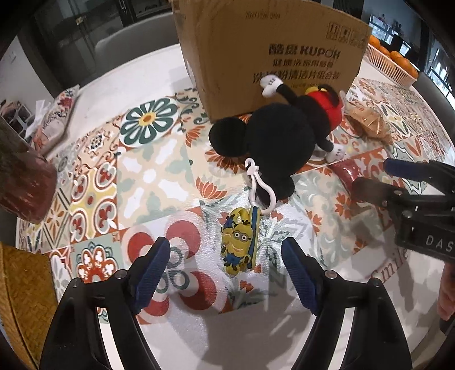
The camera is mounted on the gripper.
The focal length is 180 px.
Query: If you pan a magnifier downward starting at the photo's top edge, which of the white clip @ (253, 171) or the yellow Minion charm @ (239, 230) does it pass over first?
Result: the white clip
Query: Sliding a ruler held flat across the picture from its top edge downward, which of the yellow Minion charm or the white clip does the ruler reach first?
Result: the white clip
